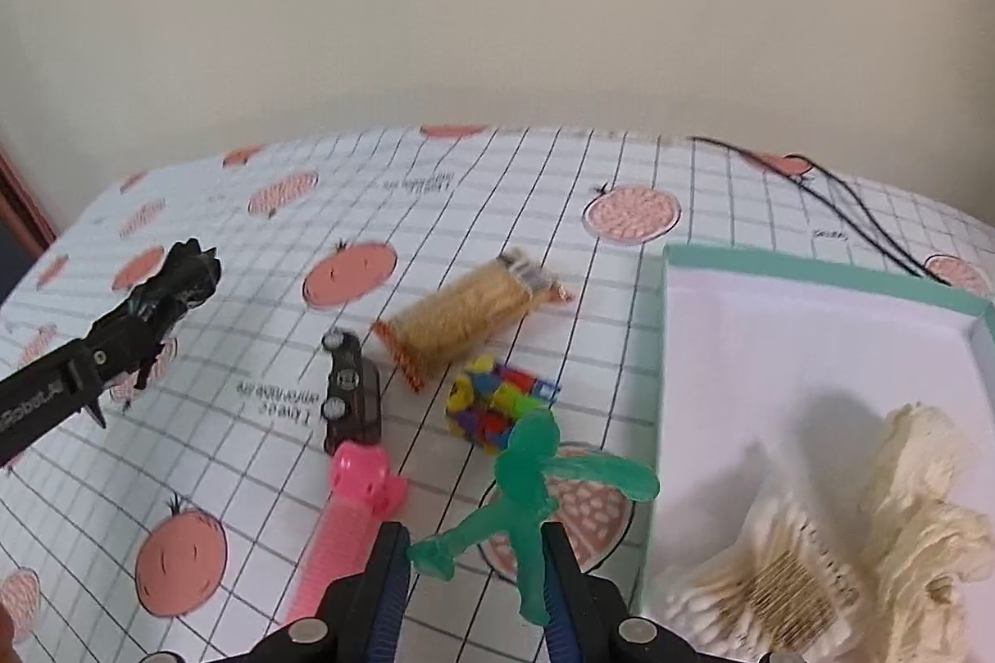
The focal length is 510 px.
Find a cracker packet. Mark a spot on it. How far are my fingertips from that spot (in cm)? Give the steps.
Where the fingertips would meet: pixel (469, 543), depth: about 12.9 cm
Cracker packet: pixel (465, 322), depth: about 25.1 cm
Forward = object depth - fingertip depth = 25.1 - 12.9 = 12.2 cm
Right of the fingertips: about -0.1 cm
Down from the fingertips: about -7.8 cm
Total distance = sqrt(forward^2 + right^2 + down^2) = sqrt(12.2^2 + (-0.1)^2 + (-7.8)^2) = 14.5 cm
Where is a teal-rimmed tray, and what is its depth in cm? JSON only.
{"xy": [817, 271], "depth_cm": 22.1}
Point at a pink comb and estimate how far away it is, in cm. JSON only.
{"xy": [341, 524], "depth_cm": 19.8}
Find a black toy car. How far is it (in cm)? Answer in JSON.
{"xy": [352, 391], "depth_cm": 23.4}
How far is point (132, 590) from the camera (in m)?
0.226
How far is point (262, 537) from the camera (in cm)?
23.1
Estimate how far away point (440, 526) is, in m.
0.216
